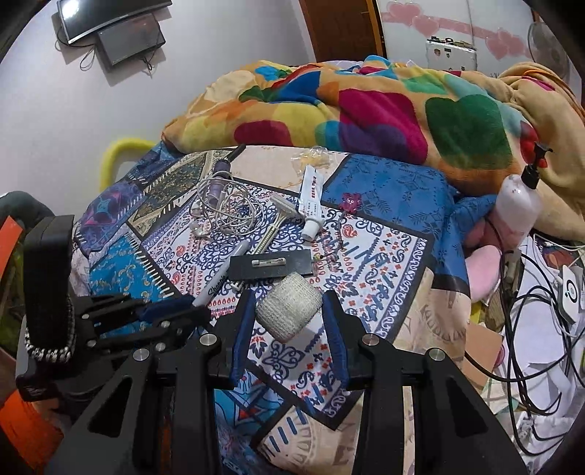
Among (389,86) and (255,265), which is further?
(389,86)

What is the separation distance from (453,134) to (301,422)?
0.388 m

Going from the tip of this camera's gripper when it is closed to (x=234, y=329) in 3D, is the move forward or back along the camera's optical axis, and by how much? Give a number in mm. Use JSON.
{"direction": "back", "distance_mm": 45}

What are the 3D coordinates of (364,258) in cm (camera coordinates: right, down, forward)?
(6.8, 1.4, 18.5)

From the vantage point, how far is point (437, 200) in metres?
0.199

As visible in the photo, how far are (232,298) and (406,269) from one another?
15.3cm

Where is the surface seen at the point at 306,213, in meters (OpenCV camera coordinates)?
(0.021, -0.028, 0.216)

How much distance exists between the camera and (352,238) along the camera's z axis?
20.1 cm

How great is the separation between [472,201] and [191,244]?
1.186ft

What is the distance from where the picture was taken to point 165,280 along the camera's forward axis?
0.234 meters

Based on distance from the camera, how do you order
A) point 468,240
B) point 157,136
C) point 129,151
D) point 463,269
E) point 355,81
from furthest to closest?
point 157,136, point 129,151, point 355,81, point 468,240, point 463,269

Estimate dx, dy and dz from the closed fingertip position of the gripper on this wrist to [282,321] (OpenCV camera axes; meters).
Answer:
(-0.003, 0.005, -0.017)

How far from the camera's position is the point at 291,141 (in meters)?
0.393

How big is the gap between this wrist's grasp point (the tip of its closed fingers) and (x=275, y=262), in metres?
0.070

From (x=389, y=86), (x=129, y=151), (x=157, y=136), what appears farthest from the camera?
(x=157, y=136)

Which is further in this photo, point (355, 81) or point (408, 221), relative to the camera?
point (355, 81)

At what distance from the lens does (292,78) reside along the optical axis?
18.70 inches

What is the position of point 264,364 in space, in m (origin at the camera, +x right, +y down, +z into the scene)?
(-0.016, 0.091, 0.151)

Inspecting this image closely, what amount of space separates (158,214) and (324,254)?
296mm

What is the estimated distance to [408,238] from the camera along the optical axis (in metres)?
0.183

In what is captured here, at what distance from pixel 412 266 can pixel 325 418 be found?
0.134 m

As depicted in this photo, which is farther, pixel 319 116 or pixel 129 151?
pixel 129 151

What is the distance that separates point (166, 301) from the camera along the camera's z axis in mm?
175

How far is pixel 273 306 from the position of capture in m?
0.115

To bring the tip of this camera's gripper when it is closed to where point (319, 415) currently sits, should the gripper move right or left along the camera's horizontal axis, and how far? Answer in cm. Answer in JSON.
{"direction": "right", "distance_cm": 2.1}

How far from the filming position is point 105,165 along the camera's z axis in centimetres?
87.0

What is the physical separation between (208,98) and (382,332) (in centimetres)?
75.7
